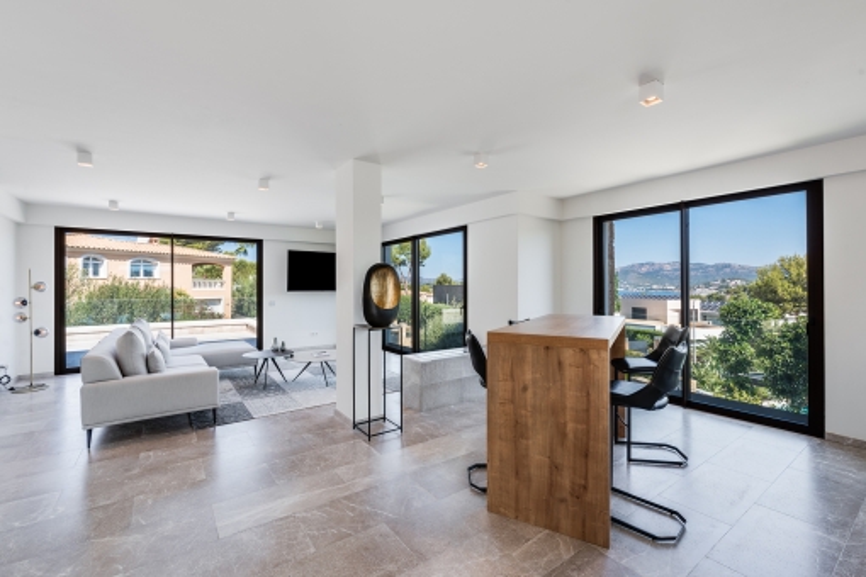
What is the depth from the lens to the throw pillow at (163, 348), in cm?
480.5
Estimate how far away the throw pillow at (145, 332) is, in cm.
469.9
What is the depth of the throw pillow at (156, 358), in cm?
381.2
